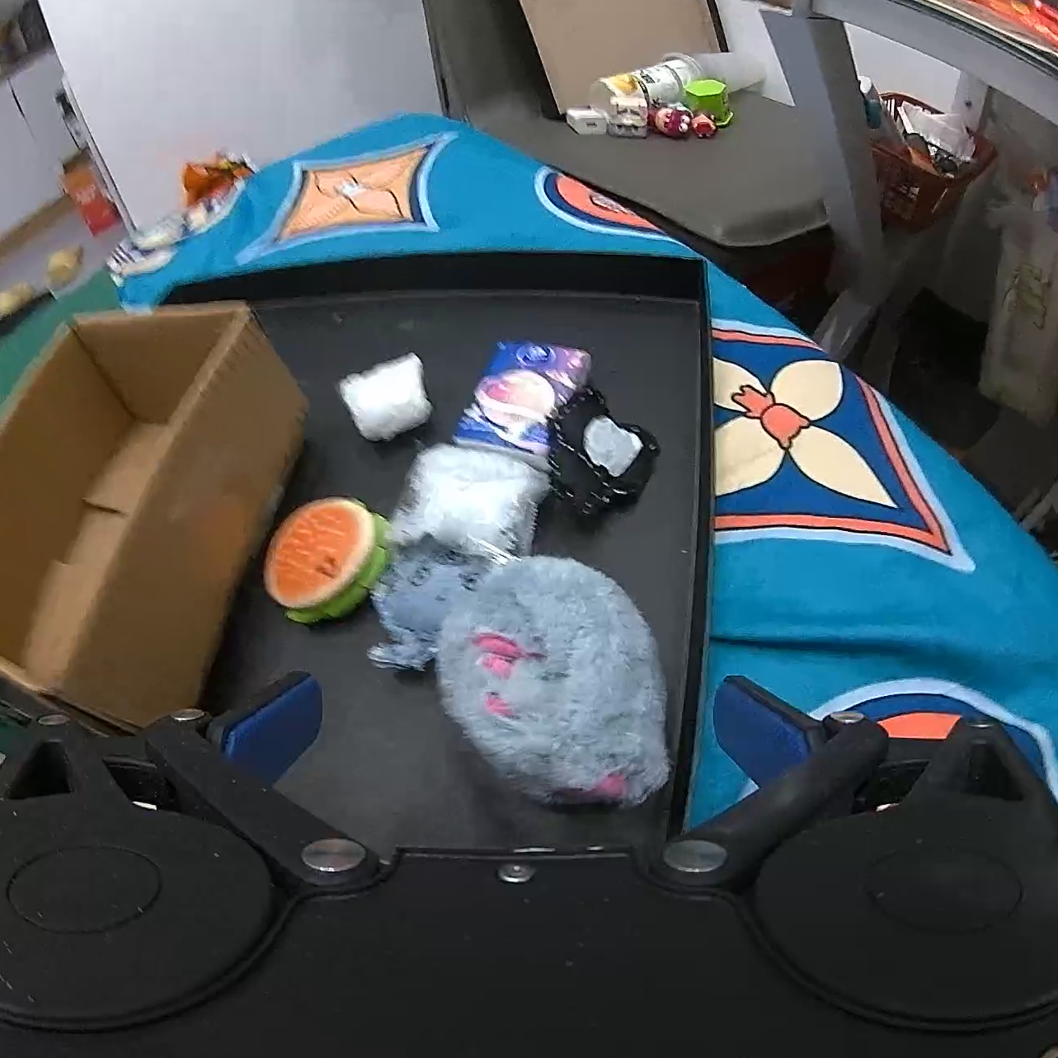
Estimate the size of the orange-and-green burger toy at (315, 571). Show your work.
Physical span ≈ 6.4 cm
Opposite edges: (286, 616), (362, 502)
Apparent span = √((362 − 286)² + (616 − 502)²) = 137 px
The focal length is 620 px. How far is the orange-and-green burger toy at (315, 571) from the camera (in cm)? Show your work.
Distance from the camera = focal length × physical span / apparent span = 620 × 6.4 / 137 = 29.0 cm
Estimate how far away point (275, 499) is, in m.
0.309
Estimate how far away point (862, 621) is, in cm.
25.1
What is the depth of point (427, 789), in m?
0.237
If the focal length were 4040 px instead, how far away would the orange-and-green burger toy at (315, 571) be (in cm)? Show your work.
Distance from the camera = focal length × physical span / apparent span = 4040 × 6.4 / 137 = 188.7 cm
